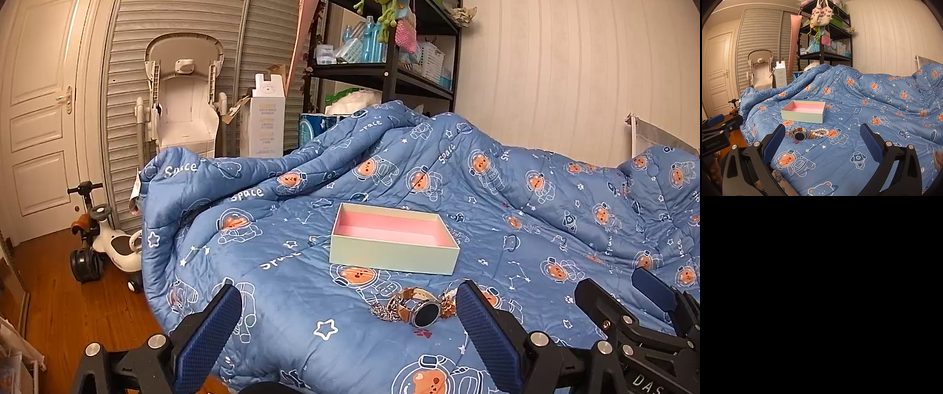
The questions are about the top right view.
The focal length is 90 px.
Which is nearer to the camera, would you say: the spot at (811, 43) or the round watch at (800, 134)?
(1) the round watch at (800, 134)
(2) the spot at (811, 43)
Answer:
1
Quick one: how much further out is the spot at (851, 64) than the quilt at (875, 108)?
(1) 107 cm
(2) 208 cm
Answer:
1
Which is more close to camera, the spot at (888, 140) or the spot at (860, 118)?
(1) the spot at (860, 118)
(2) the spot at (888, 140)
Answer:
2
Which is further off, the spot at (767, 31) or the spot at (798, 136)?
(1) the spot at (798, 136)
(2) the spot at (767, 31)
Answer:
2
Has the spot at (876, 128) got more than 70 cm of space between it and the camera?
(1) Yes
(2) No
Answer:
2
